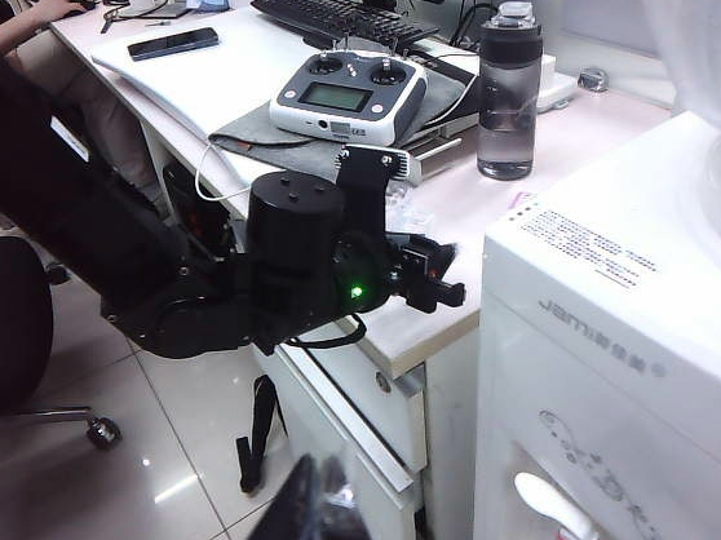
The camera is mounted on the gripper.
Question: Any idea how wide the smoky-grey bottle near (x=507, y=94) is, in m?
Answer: ~0.067 m

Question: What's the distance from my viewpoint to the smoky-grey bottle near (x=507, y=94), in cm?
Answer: ~68.4 cm

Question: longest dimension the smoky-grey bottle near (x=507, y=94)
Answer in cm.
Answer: ~21.1 cm

